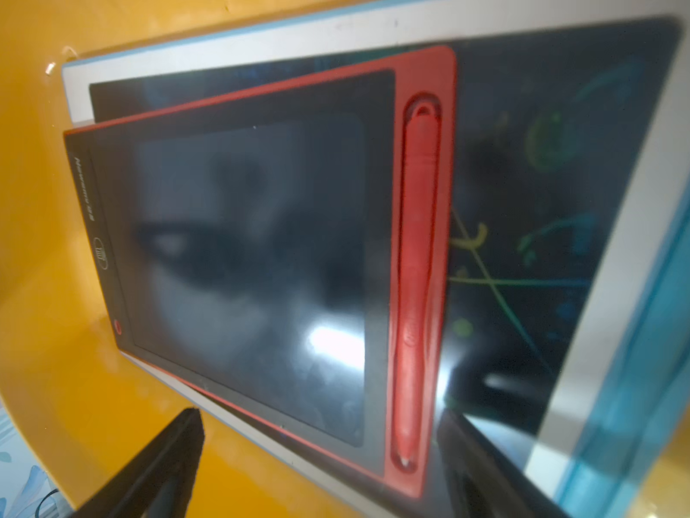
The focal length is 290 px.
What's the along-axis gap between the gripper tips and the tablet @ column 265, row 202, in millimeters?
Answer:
40 mm or so.
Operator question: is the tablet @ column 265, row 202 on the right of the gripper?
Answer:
no
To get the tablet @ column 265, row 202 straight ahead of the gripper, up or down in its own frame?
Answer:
Shift up.
